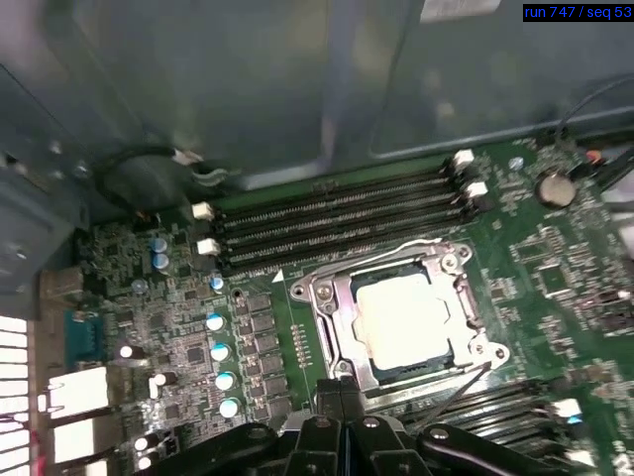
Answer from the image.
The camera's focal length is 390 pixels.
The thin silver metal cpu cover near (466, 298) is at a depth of 20.5 centimetres.
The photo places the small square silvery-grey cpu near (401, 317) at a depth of 19.9 centimetres.
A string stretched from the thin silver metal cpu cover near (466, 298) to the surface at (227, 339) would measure 12.5 centimetres.
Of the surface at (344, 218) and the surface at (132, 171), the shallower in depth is the surface at (132, 171).
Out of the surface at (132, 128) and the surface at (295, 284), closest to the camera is the surface at (132, 128).
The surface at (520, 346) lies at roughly 20.4 centimetres from the camera.
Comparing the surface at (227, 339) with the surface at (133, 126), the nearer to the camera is the surface at (133, 126).
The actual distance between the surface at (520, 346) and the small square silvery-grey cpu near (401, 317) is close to 6.6 centimetres.
